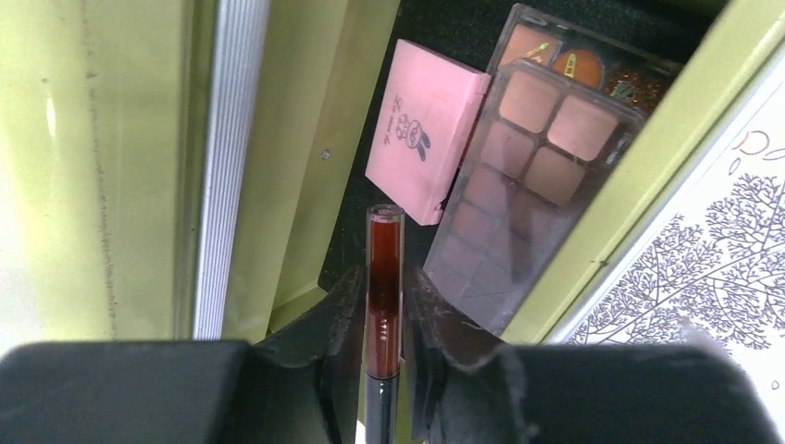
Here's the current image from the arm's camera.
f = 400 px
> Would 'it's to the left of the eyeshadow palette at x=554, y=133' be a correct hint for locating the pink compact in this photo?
yes
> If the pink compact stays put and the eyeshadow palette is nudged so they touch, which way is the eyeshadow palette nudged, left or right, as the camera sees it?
left
